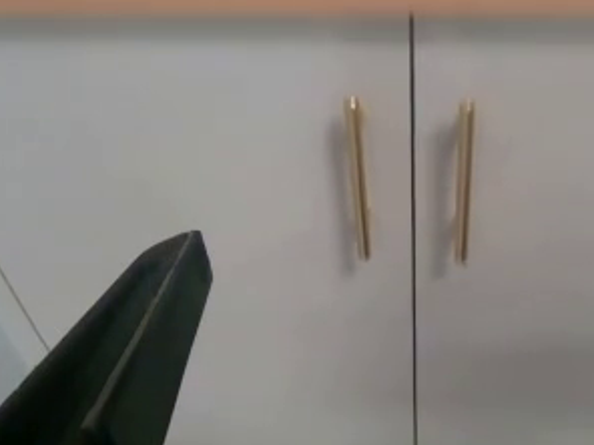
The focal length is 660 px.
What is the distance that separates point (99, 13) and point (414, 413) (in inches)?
19.23

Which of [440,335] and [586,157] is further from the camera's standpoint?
[440,335]

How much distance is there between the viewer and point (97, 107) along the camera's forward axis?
50.9 cm

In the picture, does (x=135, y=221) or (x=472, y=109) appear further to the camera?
(x=135, y=221)

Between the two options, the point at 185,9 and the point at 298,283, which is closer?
the point at 185,9

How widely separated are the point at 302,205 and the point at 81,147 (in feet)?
0.564

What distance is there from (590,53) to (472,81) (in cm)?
7.8

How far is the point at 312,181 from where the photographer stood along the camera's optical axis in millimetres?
513

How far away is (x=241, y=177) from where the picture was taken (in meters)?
0.525

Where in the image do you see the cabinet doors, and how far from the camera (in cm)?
(408, 351), 62.6 cm

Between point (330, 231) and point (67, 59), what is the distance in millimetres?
224

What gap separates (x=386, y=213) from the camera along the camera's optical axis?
1.706ft

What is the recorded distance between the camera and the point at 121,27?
46.4cm

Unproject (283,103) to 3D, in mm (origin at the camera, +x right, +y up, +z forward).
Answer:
(-8, 82, 474)

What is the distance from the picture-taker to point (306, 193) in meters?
0.523

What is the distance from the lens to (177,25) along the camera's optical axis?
453 millimetres

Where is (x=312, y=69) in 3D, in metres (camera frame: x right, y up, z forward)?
(0.011, 0.102, 0.452)

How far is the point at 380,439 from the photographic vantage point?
0.735 metres
